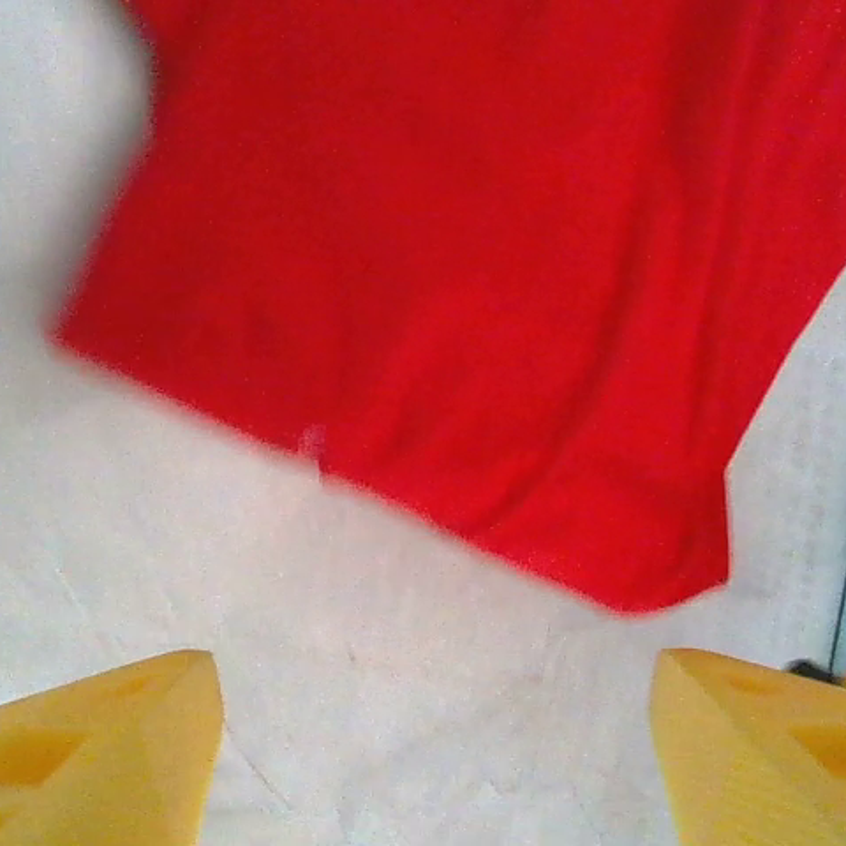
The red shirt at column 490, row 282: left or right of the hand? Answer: Right
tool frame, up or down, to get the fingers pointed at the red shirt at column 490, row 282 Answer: Up
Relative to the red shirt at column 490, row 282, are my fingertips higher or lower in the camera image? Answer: Lower
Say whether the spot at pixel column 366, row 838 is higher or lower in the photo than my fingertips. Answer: Lower
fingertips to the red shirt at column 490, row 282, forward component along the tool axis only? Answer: 12.1 centimetres
